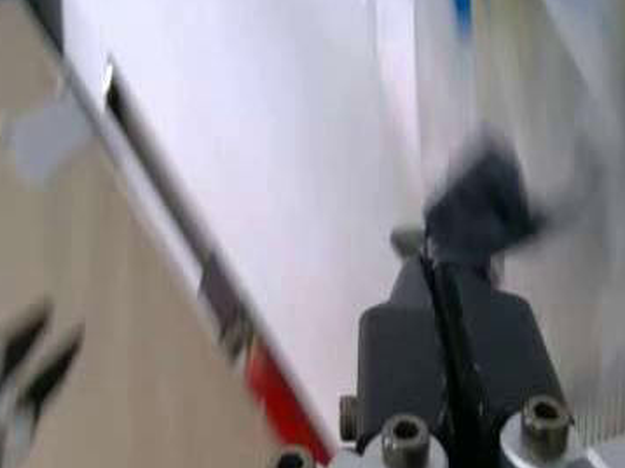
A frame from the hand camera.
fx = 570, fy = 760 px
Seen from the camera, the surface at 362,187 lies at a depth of 64.1 cm.
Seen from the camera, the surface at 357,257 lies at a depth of 70.1 cm.
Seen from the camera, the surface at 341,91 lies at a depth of 60.9 cm.
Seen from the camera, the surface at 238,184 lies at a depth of 86.1 cm.
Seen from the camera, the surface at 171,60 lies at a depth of 86.8 cm.
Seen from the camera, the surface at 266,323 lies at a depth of 97.3 cm.
